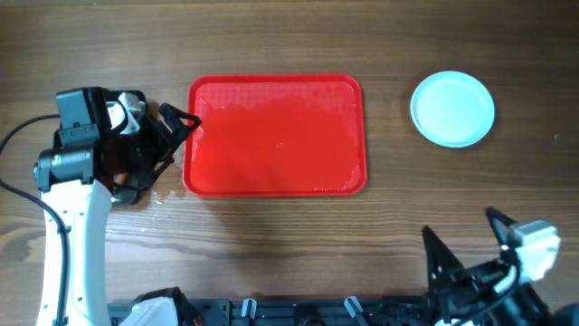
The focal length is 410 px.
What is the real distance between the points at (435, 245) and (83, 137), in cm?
46.8
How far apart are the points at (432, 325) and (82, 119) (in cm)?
64.0
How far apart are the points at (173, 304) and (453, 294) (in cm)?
46.8
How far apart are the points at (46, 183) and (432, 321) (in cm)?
62.9
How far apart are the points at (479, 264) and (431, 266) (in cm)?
6.3
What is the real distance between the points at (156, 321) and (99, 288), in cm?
19.1
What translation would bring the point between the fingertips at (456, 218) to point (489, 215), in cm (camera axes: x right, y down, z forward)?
4.8, -0.4, 0.8
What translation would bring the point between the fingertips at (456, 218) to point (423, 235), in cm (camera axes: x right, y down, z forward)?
-4.7, 2.0, -1.3
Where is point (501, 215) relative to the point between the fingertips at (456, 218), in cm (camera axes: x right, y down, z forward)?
5.3, -0.6, -1.2
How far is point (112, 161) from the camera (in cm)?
52.6
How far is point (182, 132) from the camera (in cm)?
64.0
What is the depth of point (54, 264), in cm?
42.6
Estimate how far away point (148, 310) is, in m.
0.621
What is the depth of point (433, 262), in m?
0.515
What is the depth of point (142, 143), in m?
0.624
